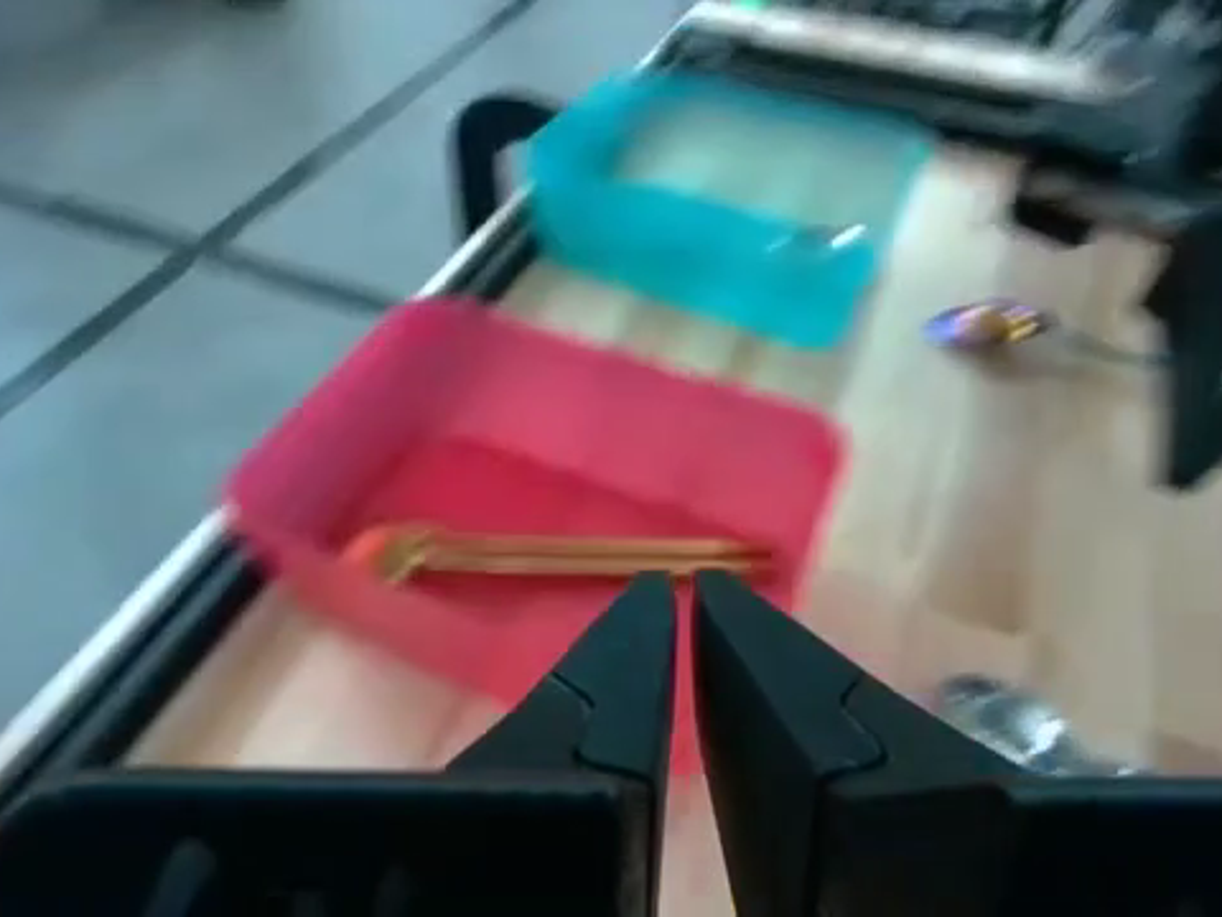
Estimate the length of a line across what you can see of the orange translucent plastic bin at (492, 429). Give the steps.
True span ≈ 13.4 cm
Edges: (465, 683), (576, 344)
Span in pixels = √((576 - 465)² + (683 - 344)²) = 357 px
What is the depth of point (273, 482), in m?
0.287
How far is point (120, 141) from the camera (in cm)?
225.5
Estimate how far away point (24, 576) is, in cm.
131.4
